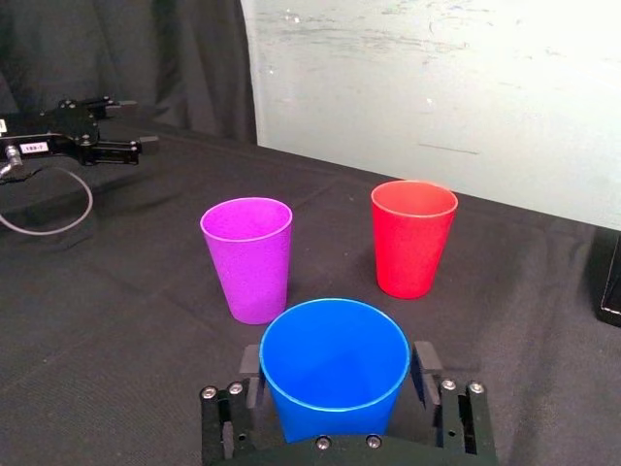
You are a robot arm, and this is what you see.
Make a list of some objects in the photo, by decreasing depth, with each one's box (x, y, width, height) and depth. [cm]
- purple plastic cup: [200, 197, 93, 127]; 27.1 cm
- red plastic cup: [371, 181, 87, 118]; 26.4 cm

